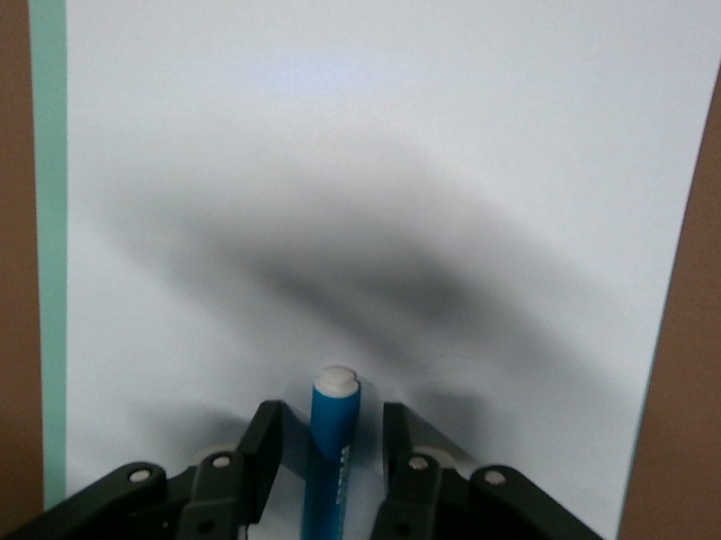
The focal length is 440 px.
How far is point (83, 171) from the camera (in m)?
0.152
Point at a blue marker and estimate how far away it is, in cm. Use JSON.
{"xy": [336, 388], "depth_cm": 15.0}
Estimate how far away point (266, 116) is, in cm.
14.5
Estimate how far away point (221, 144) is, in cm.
14.8
